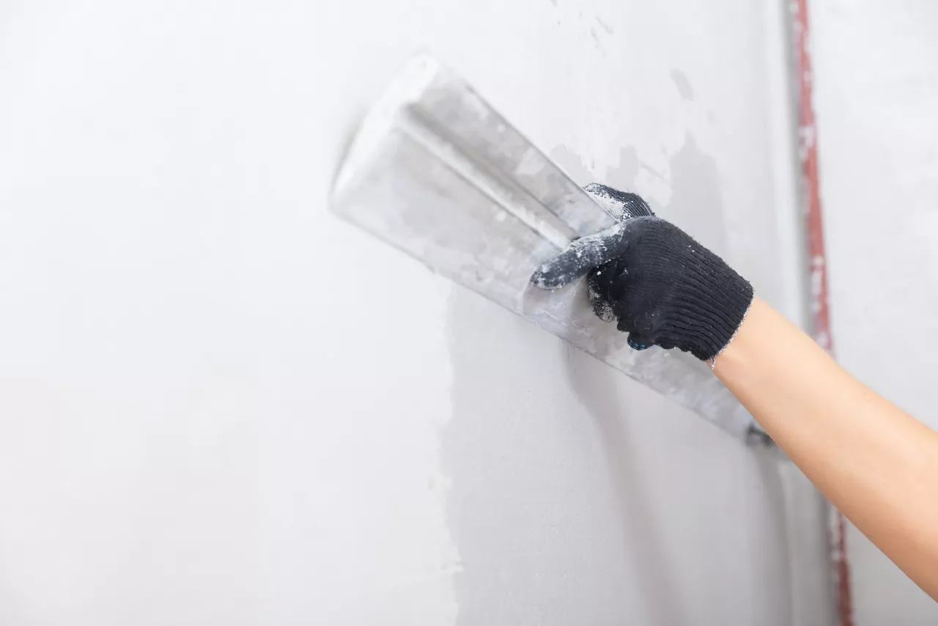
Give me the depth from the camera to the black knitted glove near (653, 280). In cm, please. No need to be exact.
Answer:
about 62 cm
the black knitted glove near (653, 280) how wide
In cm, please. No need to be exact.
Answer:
about 8 cm
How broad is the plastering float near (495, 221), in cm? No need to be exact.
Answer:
about 10 cm
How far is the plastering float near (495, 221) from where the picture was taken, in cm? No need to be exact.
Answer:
about 59 cm
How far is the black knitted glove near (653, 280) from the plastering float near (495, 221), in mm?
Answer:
about 123 mm
